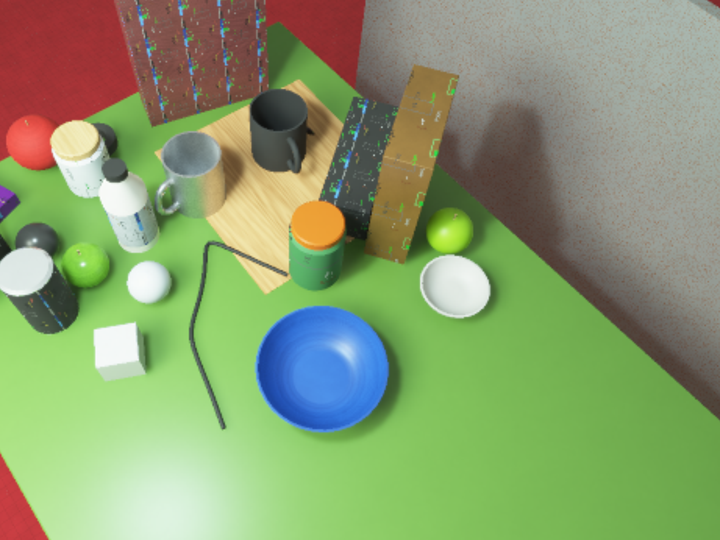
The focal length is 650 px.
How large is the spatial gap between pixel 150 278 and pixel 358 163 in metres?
0.333

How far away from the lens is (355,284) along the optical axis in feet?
3.013

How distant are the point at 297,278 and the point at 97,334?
0.877ft

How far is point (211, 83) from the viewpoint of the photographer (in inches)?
39.42

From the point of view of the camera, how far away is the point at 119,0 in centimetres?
81.1

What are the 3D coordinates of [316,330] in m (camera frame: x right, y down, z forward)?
(-0.060, 0.079, 0.861)

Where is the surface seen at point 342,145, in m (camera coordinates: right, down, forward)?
(-0.027, -0.182, 0.947)

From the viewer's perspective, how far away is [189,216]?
3.087ft

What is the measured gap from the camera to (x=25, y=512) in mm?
1587

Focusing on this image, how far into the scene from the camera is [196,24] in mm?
895

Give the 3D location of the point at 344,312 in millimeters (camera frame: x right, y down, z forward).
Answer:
(-22, 56, 849)

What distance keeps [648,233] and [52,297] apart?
0.916 meters

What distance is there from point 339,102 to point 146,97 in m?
0.316

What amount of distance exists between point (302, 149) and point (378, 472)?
482 mm

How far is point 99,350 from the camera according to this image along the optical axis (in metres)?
0.781

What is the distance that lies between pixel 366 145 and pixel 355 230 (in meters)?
0.127

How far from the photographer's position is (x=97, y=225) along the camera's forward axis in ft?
3.031

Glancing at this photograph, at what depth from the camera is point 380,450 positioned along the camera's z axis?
0.810 metres
